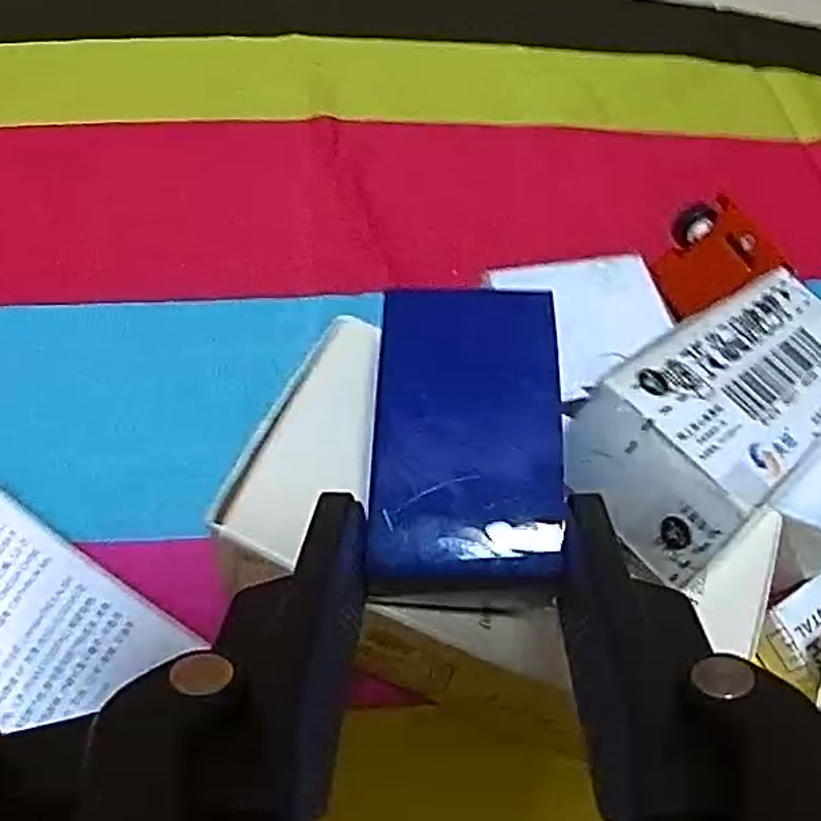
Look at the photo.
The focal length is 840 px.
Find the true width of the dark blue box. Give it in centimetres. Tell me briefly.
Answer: From the image, the width of the dark blue box is estimated at 2.7 centimeters.
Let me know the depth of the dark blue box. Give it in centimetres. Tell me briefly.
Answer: From where the picture was taken, the dark blue box is about 12.1 centimeters away.
